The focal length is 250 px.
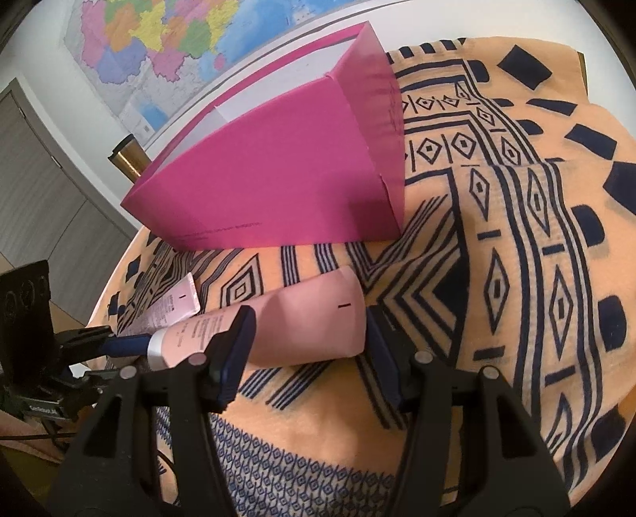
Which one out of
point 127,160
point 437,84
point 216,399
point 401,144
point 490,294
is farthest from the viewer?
point 127,160

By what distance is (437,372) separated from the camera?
6.5cm

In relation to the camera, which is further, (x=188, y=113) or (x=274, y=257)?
(x=188, y=113)

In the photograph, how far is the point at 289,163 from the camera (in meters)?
0.12

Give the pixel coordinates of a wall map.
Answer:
[167, 44]

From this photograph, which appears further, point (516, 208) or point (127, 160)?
point (127, 160)

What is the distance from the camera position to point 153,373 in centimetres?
6.7

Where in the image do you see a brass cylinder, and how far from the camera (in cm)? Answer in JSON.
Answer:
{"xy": [129, 157], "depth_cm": 41.3}

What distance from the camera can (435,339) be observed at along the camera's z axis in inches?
3.86

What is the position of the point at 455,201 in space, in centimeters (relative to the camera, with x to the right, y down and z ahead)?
(9.3, -3.0, 13.2)

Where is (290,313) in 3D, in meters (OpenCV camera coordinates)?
(-0.009, 0.033, 0.126)

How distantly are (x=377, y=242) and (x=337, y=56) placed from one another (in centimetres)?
25.2

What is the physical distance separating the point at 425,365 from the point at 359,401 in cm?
4.7

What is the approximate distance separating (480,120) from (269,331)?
0.25 metres

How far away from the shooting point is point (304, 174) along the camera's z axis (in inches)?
4.78

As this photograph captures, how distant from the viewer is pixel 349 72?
0.287ft

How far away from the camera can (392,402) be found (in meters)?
0.07

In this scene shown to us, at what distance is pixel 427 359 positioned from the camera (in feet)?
0.23

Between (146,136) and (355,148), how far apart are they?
0.77 m
